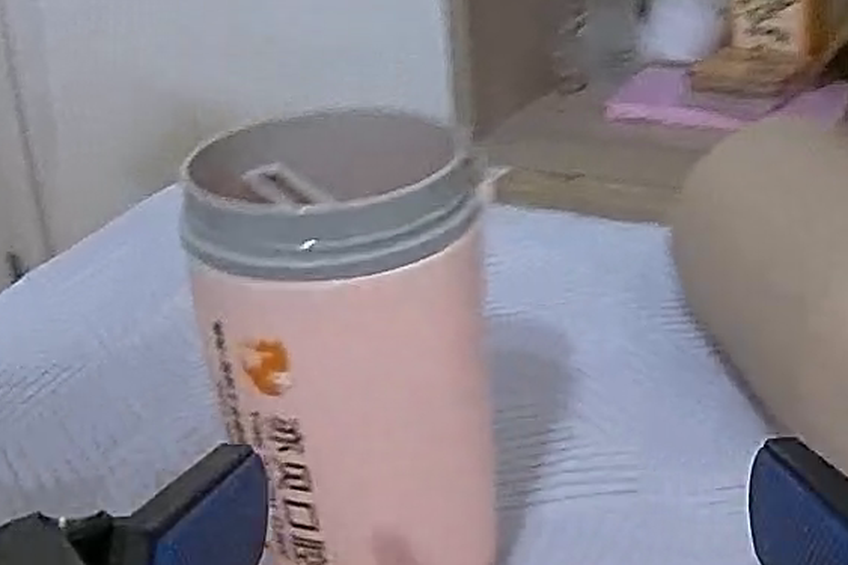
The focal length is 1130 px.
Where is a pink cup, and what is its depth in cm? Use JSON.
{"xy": [329, 231], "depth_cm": 20.1}
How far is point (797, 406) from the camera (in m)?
0.288
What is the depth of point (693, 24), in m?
0.885
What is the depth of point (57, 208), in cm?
151.4
